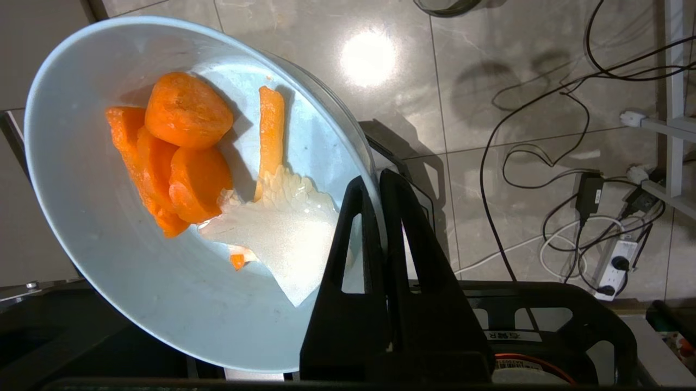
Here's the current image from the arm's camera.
Question: So how far away from us is pixel (653, 165) in this picture?
Answer: 968 mm

Question: Which one is deeper in the image, pixel (25, 78) or pixel (603, 221)?
Answer: Pixel (603, 221)

Question: Is it pixel (545, 226) or pixel (551, 63) that's closer to the camera?
Answer: Pixel (551, 63)

Question: Could you check if pixel (508, 126) is closer to the camera than 400 mm?
Answer: No

Question: Report the point-to-point distance between pixel (603, 221) and pixel (551, 63).
Answer: 502 mm

